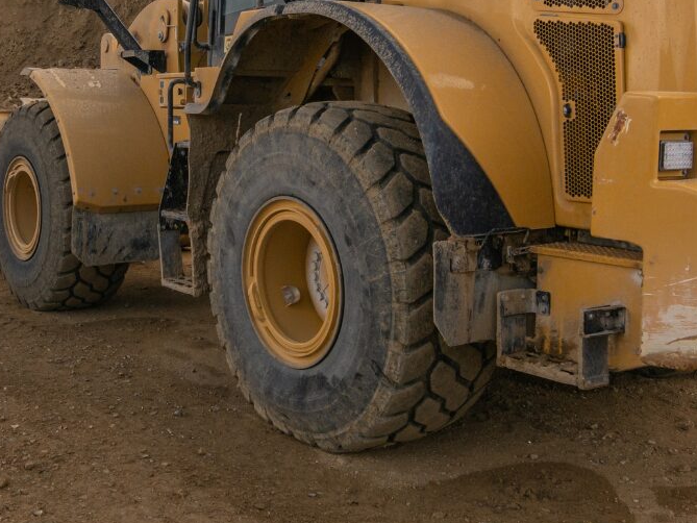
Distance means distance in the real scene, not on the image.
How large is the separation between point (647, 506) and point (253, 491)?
1.32 meters

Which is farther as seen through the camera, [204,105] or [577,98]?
[204,105]

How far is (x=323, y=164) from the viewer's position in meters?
4.08

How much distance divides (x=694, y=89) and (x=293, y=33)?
6.03 feet

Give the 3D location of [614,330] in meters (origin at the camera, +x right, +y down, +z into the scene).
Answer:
(0.79, 0.20, 3.58)

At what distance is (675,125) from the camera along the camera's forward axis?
11.3 ft

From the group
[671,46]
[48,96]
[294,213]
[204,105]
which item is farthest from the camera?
[48,96]

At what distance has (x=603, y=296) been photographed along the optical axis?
11.9ft

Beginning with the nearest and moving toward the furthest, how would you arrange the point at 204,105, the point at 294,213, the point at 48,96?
1. the point at 294,213
2. the point at 204,105
3. the point at 48,96

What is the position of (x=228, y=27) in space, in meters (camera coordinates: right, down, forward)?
(-0.64, -1.25, 5.93)

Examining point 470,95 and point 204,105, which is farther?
point 204,105

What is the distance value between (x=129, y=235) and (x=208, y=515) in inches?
113

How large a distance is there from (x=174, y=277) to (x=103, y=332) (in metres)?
0.88

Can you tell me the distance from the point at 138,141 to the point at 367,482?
3025 mm

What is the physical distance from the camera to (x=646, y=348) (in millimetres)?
3431

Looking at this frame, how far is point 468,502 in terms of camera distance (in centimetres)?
397

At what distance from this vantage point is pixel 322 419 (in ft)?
13.8

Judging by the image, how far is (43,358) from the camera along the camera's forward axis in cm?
574

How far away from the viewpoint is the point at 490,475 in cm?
419

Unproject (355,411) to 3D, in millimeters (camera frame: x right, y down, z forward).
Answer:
(15, 522, 4062)

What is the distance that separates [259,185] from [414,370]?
1015mm

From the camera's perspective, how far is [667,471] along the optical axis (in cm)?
431
